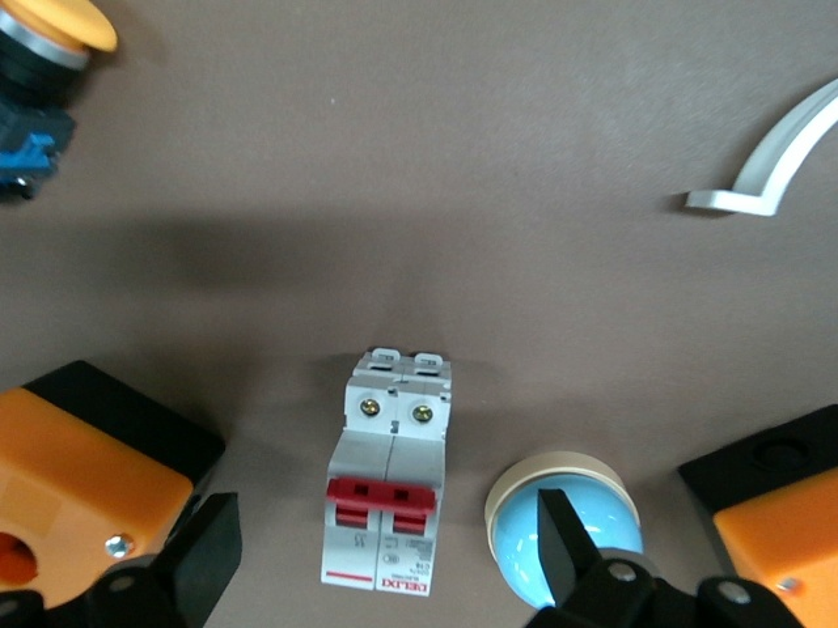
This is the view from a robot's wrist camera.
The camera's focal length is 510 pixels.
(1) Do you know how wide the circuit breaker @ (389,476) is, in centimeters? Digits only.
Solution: 3.6
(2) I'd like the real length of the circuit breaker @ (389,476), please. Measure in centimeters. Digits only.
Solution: 8.7
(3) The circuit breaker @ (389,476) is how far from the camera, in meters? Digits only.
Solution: 0.155
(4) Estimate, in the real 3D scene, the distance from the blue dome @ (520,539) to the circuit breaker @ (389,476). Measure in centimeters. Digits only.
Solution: 7.2
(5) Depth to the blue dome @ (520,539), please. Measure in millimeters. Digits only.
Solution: 194
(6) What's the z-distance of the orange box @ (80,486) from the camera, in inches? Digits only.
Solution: 6.7
